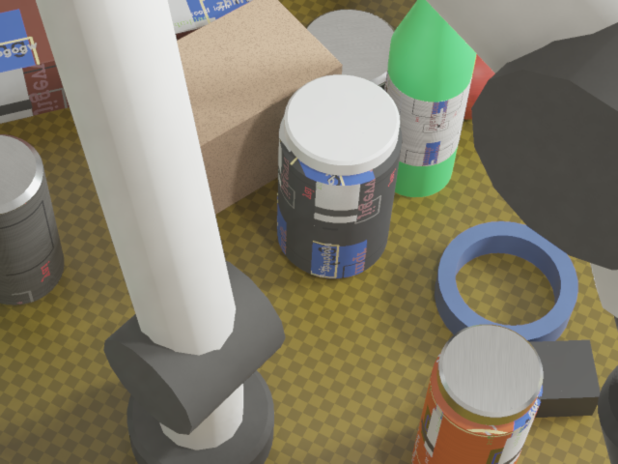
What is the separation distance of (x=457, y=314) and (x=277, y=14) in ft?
0.859

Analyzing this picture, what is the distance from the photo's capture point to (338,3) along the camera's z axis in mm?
1122

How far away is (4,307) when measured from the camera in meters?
0.948

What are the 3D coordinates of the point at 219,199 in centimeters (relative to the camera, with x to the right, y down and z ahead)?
(-6.7, -2.4, 98.6)

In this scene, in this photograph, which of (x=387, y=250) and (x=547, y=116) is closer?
(x=547, y=116)

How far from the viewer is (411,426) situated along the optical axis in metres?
0.906

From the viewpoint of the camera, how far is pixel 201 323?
29.01 inches

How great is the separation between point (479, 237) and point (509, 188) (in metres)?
0.546

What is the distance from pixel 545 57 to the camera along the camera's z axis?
38.2cm

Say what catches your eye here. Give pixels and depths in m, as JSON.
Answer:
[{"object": "jar", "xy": [337, 175], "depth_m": 0.866}]

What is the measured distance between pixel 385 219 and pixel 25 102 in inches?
12.01

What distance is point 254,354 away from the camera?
0.780 metres

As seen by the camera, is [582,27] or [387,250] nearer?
[582,27]

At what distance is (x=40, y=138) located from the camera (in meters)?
1.033

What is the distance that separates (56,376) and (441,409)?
0.953 ft

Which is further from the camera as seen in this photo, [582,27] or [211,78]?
[211,78]

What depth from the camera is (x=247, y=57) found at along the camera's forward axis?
3.158ft

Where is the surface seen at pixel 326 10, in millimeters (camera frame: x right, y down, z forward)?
(15, -188, 1118)
